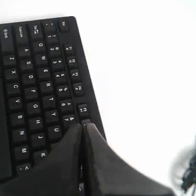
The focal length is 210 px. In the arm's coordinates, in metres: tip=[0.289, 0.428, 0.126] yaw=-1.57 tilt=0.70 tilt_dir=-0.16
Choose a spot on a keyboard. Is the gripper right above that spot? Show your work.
Keyboard: at (25, 91)
Going straight down, the gripper lands at: (62, 157)
Gap right in the image ≈ -0.049 m
Gap up in the image ≈ 0.072 m
Image right, in the arm's axes = (cos(yaw), sin(yaw)) = (cos(-1.57), sin(-1.57)) = (0.001, -1.000)
Image up, in the arm's axes = (-sin(yaw), cos(yaw)) = (1.000, 0.001)
Move = gap right × image right + gap up × image up = -0.049 × (0.001, -1.000) + 0.072 × (1.000, 0.001) = (0.072, 0.049) m
Target = tip + move = (0.289, 0.428) + (0.072, 0.049) = (0.361, 0.477) m
Length of the move = √(0.072² + 0.049²) = 0.087 m
Lined up (within 0.02 m)? 0.087 ≥ 0.02, so no
